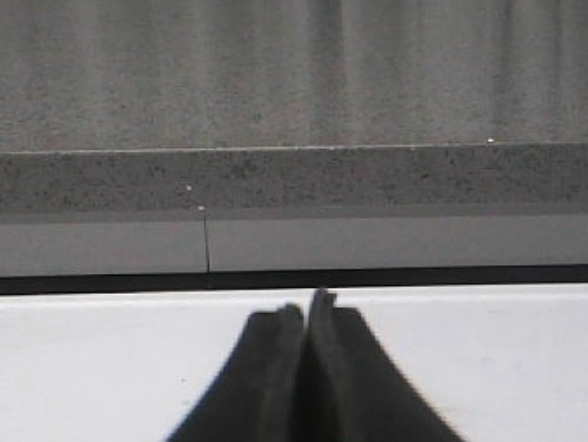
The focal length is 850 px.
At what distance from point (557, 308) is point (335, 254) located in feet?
0.46

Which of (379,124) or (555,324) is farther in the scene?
(379,124)

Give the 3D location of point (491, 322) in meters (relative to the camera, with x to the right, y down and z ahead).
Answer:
(0.115, 0.059, 0.505)

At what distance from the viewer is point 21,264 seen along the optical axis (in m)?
0.55

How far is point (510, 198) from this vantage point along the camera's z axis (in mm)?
516

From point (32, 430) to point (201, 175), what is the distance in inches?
6.73

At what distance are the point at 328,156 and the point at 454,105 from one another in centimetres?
12.1

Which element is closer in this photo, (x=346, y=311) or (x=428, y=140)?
(x=346, y=311)

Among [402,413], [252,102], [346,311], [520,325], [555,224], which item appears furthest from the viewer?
[252,102]

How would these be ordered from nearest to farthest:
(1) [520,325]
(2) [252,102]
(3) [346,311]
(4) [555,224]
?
(3) [346,311]
(1) [520,325]
(4) [555,224]
(2) [252,102]

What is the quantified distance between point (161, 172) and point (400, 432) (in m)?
0.44

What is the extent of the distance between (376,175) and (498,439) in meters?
0.17

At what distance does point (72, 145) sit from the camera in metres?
0.52

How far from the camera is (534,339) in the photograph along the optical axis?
0.49 m

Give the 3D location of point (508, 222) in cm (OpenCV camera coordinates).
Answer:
(13.5, 0.1, 53.8)

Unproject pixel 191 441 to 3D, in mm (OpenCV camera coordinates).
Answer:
(-10, 21, 85)

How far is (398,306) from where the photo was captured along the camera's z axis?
52.4cm

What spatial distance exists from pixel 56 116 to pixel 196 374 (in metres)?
0.22

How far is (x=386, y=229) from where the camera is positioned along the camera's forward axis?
0.54 m

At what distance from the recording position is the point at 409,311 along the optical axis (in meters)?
0.52

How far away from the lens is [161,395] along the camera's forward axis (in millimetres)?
450

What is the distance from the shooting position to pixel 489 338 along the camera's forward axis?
0.49 meters
